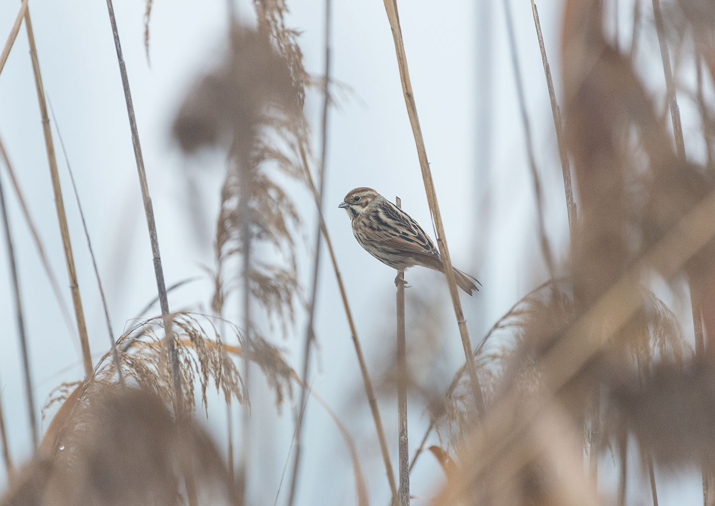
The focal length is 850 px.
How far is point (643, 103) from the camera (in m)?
0.362
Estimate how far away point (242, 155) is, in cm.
38.9
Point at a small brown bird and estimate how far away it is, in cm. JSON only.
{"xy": [395, 235], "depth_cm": 72.1}
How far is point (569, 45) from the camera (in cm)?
35.3
